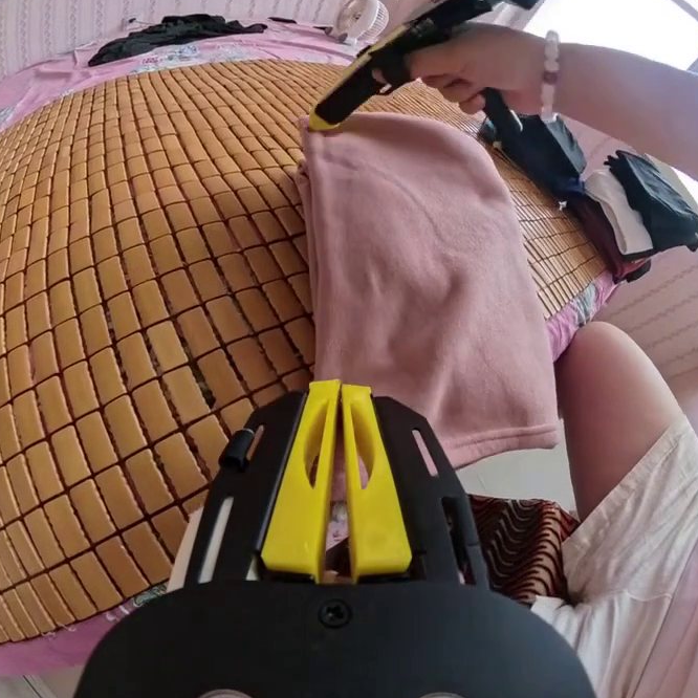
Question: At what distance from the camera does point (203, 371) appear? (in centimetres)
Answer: It's about 23.9 centimetres away.

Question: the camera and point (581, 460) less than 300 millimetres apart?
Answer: no

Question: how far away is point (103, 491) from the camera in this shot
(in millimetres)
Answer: That's 172 millimetres.

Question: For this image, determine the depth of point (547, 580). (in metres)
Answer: I'd say 0.268 metres.

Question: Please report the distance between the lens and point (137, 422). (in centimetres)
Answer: Depth: 20.4 centimetres.

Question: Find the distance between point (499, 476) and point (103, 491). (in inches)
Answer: Somewhere around 50.3 inches.

